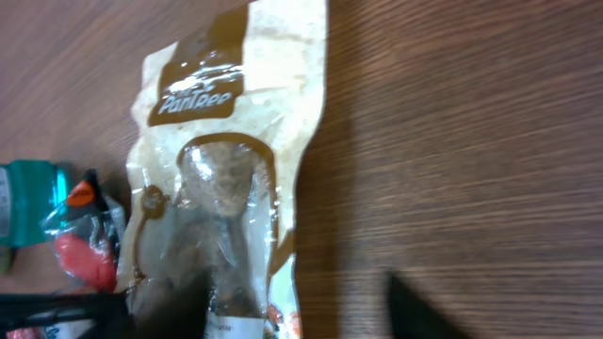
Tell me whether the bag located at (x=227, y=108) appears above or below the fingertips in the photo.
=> above
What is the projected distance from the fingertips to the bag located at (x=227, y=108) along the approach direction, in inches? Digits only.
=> 3.2
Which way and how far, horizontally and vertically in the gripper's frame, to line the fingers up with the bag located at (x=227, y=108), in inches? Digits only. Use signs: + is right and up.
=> (-1.4, 1.4)
